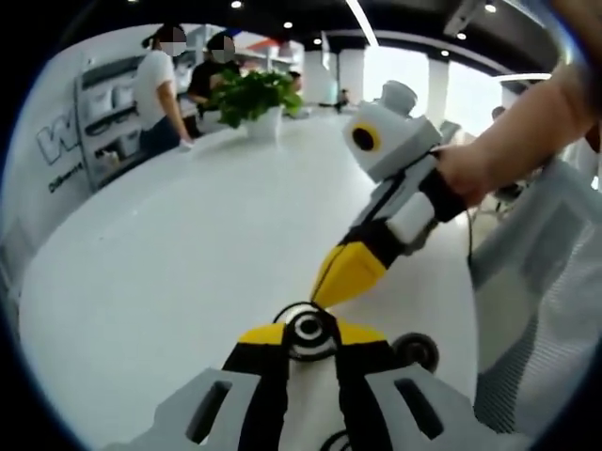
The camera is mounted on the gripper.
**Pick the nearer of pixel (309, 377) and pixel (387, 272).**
Pixel (309, 377)

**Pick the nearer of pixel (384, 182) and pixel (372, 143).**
Pixel (372, 143)

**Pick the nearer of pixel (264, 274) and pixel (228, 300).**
Pixel (228, 300)

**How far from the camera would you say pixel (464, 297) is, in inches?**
Approx. 6.1 inches

